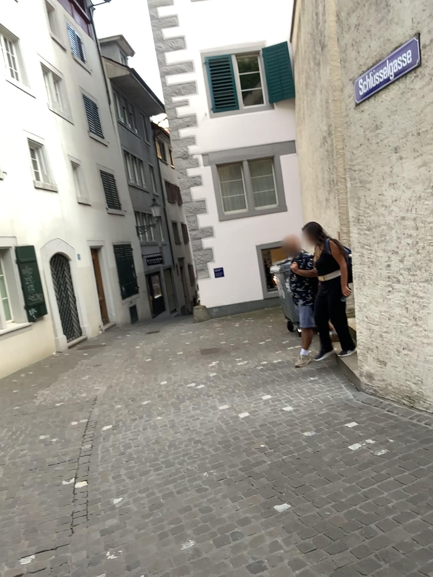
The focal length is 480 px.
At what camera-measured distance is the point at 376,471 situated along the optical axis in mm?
2875

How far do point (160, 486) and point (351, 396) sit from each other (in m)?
1.92

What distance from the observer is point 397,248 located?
3678 mm

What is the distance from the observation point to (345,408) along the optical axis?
4117mm

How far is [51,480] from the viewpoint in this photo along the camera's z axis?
4008 millimetres

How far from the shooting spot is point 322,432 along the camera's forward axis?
3697 mm

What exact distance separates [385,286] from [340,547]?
2.18m

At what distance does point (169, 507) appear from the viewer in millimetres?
3064

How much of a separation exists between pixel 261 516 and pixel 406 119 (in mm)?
2766

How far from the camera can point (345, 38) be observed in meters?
4.11

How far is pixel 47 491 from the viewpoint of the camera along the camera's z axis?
379 centimetres

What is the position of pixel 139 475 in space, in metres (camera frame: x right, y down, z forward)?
(-0.58, 1.48, 3.69)

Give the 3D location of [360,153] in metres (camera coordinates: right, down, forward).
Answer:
(1.20, -1.07, 3.99)

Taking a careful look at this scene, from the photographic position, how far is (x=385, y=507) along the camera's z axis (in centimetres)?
246

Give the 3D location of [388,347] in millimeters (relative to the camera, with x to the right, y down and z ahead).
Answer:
(1403, 528, 3918)

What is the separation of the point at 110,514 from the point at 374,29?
13.0ft
